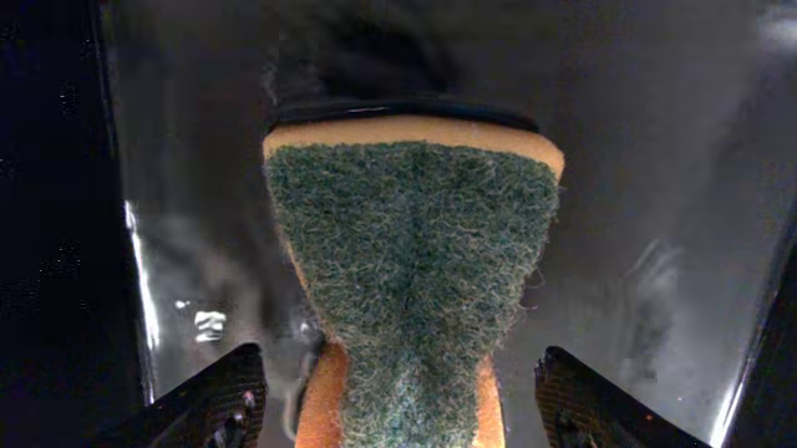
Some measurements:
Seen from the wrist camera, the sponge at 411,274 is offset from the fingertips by 0.3 centimeters to the right.
